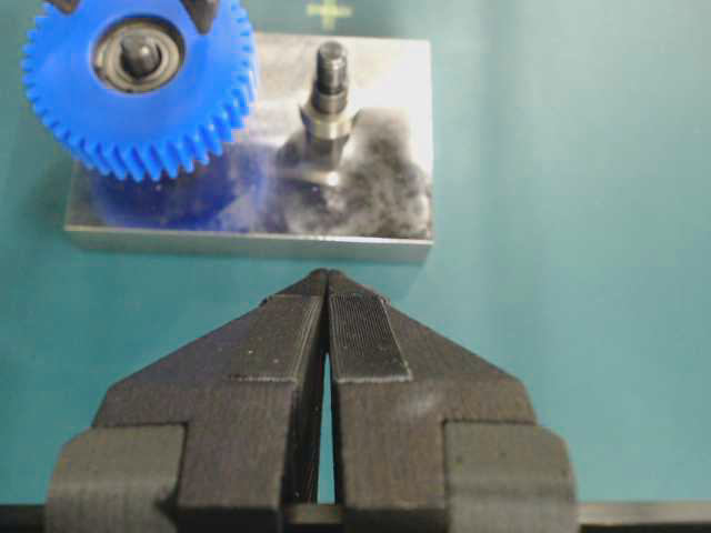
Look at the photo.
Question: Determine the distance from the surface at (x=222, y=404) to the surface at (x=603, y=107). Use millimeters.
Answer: 295 millimeters

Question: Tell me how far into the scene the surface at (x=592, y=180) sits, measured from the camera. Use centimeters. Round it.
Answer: 31 centimeters

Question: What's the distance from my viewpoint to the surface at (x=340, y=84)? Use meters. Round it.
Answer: 0.26 meters

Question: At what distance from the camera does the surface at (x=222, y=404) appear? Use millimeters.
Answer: 82 millimeters

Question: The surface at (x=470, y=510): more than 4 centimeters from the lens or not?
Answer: yes

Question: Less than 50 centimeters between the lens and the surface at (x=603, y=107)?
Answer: yes

